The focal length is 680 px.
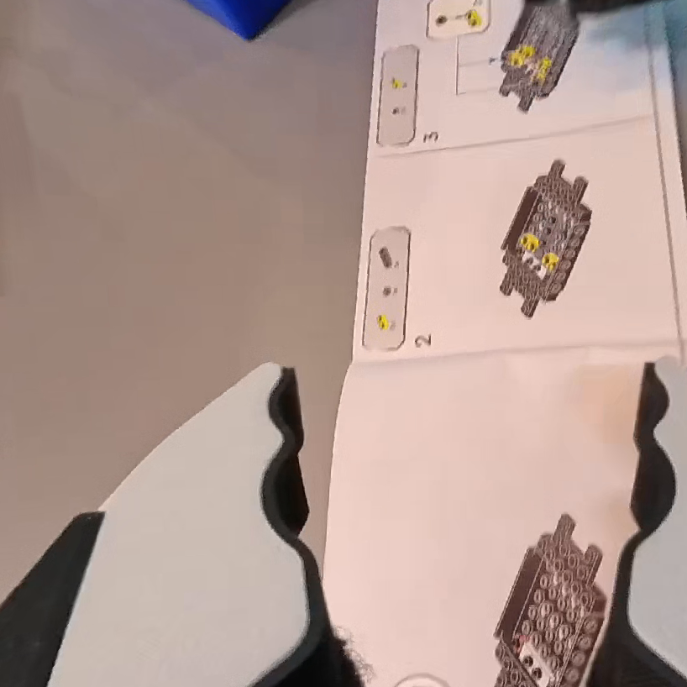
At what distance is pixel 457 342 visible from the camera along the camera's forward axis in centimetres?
24.9

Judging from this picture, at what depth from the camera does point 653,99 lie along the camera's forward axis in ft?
0.85

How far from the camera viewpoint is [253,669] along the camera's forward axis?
0.07m

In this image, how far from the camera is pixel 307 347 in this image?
0.28 m

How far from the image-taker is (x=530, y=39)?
298mm

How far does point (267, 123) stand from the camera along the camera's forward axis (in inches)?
13.32

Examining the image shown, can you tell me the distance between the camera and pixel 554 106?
277mm

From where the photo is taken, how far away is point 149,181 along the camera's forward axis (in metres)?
0.35

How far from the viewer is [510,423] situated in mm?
228
